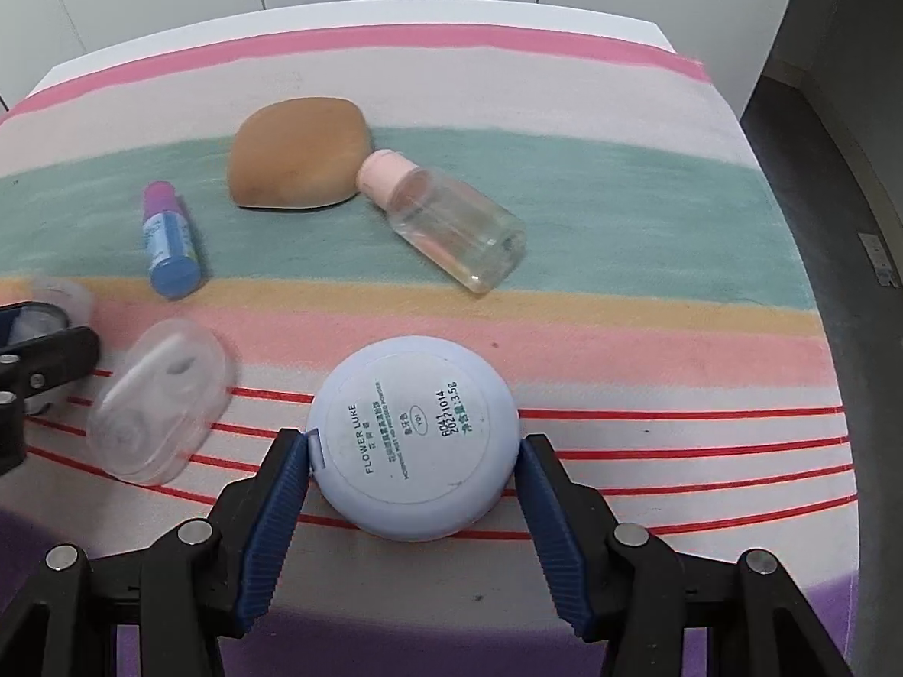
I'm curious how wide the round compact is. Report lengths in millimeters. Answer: About 51 millimetres.
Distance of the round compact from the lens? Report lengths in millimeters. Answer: That's 119 millimetres.
